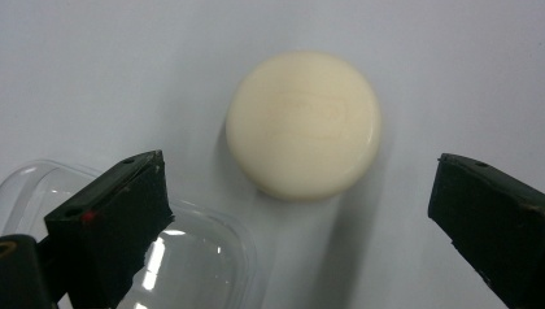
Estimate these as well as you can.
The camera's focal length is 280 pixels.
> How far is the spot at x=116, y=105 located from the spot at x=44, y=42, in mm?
About 68 mm.
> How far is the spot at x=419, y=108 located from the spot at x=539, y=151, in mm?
About 60 mm.
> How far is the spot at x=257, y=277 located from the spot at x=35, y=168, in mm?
About 143 mm.
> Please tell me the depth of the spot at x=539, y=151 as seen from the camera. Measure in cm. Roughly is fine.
About 14 cm.
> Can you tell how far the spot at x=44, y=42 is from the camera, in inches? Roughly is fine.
About 7 in.
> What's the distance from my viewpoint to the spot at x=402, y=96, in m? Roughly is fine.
About 0.15 m.
